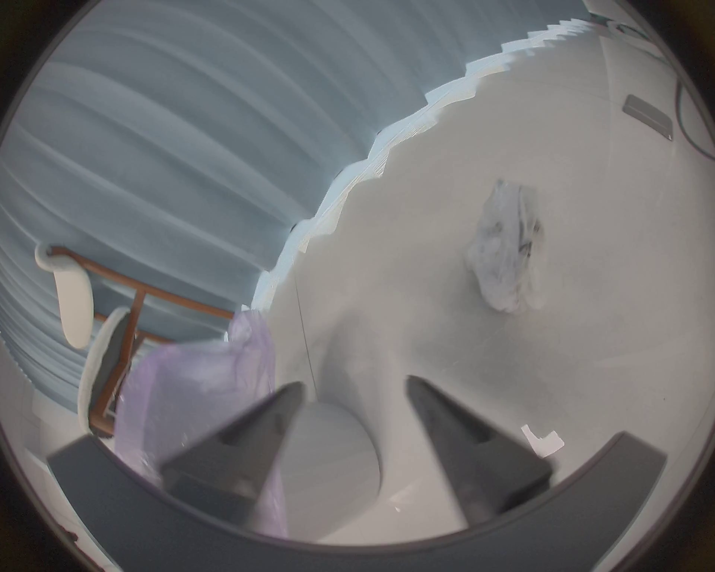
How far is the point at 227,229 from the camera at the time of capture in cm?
45.8

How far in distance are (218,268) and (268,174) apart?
35.3 centimetres

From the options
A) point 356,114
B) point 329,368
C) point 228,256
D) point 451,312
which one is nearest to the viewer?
point 451,312

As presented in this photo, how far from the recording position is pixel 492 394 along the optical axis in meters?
0.150

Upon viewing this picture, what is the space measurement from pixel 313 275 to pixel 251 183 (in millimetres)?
291

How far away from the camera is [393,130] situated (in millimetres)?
468

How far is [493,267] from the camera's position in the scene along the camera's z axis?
0.157 m

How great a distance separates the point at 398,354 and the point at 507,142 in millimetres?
385

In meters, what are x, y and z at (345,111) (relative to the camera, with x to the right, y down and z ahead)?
(-0.028, -0.444, 0.386)

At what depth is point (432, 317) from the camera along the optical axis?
228 mm

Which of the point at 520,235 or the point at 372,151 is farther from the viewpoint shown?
the point at 372,151

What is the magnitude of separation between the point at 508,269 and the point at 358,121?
0.528 metres

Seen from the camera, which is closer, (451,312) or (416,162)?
(451,312)

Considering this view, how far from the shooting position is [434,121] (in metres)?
0.378

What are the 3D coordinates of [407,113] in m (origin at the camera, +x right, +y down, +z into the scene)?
(0.139, -0.472, 0.409)

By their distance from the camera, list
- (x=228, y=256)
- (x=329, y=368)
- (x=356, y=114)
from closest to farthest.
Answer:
1. (x=329, y=368)
2. (x=356, y=114)
3. (x=228, y=256)

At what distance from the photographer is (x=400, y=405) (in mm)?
210

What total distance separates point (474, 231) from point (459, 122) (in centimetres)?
31.0

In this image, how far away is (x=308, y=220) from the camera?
0.534 m

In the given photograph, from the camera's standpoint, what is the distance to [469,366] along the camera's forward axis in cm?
17.8

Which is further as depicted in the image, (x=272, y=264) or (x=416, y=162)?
(x=272, y=264)

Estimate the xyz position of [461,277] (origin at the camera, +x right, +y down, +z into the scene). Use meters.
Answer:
(0.129, -0.011, 0.220)

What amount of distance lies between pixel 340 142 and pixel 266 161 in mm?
194
